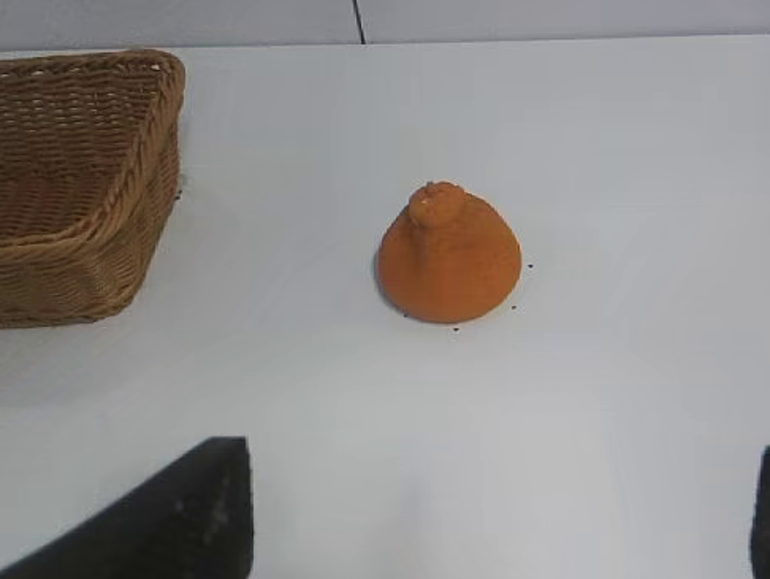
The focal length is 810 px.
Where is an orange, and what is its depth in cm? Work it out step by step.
Location: (449, 256)
Opposite edges: (408, 316), (490, 205)
Apparent size = √((490 - 408)² + (316 - 205)²) = 138 px
Physical size ≈ 9.6 cm
Distance from the camera = focal length · physical size / apparent size = 810 · 9.6 / 138 = 56.3 cm
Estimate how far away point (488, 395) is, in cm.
51.1
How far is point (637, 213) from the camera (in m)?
0.64
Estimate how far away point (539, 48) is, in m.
0.83
